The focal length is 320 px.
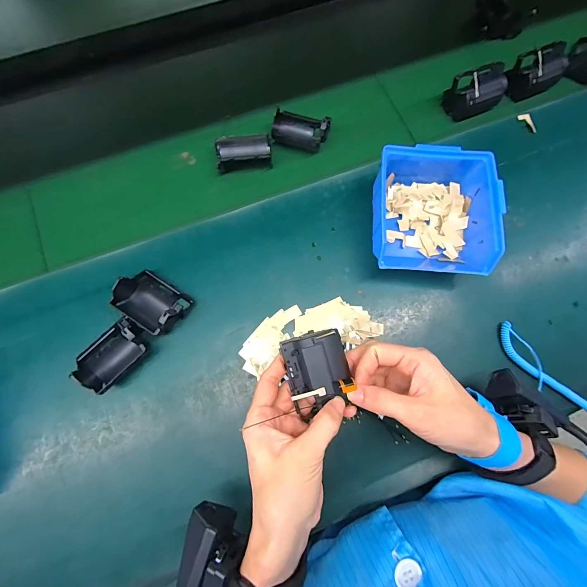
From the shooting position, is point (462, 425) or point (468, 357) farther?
point (468, 357)

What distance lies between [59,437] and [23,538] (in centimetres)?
9.7

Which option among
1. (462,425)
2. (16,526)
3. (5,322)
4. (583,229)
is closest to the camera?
(462,425)

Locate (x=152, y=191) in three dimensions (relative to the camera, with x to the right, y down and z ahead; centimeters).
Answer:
(-18.9, -13.7, 42.8)

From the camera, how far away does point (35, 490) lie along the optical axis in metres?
0.322

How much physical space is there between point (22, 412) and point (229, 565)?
0.902ft

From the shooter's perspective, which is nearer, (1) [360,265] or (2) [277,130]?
(1) [360,265]

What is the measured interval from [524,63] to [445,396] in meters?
0.461

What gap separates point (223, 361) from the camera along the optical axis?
1.154ft

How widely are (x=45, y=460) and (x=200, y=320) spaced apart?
0.207 meters

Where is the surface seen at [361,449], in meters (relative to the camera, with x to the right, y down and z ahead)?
(0.073, 0.167, 0.341)

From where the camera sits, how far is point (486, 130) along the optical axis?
0.428 metres

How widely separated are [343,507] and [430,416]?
15.8 cm

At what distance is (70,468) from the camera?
32.7 centimetres

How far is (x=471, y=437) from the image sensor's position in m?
0.240

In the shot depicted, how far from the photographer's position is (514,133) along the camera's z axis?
1.394 feet

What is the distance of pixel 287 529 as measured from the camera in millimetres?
221

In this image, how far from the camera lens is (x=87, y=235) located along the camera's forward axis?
1.328ft

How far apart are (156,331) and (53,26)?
54.0 centimetres

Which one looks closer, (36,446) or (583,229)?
(36,446)

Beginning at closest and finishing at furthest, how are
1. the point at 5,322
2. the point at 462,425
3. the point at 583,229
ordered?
1. the point at 462,425
2. the point at 5,322
3. the point at 583,229

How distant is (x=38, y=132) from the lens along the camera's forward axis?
1.717 ft

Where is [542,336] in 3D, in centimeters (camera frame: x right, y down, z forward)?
(28.9, 5.0, 37.0)
